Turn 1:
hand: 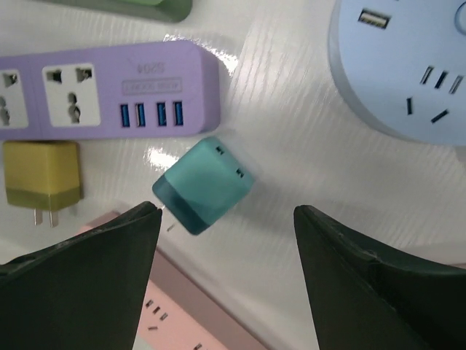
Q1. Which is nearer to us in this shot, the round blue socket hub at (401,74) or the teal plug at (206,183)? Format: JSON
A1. {"estimate": "round blue socket hub"}

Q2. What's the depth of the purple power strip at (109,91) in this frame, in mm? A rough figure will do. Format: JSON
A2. {"estimate_mm": 155}

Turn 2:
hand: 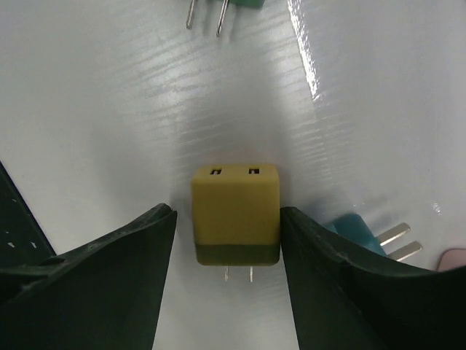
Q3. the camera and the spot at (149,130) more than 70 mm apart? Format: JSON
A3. {"estimate": true}

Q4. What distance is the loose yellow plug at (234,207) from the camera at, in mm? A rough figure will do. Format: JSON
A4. {"estimate_mm": 125}

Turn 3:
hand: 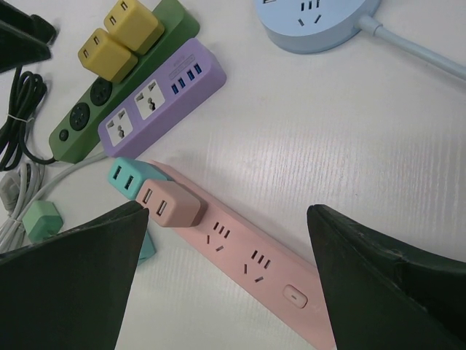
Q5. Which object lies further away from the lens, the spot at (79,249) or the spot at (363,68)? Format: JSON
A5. {"estimate": "spot at (363,68)"}

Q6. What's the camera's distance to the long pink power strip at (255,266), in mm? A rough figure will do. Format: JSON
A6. {"estimate_mm": 225}

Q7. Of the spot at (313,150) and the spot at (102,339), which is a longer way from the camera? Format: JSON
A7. {"estimate": "spot at (313,150)"}

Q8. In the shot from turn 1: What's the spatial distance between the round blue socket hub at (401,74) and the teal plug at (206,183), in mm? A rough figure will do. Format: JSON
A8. {"estimate_mm": 108}

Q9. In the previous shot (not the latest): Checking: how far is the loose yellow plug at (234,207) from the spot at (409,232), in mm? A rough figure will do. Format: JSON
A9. {"estimate_mm": 99}

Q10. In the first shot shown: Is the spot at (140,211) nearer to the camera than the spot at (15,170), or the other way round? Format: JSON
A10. {"estimate": "spot at (140,211)"}

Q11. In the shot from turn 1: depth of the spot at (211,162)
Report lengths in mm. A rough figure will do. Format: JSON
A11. {"estimate_mm": 157}

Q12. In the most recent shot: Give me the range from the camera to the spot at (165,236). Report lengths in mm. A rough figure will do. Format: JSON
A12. {"estimate_mm": 302}

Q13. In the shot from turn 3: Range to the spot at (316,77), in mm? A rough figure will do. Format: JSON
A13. {"estimate_mm": 253}

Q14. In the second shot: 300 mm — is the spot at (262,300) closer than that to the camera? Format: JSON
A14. {"estimate": true}

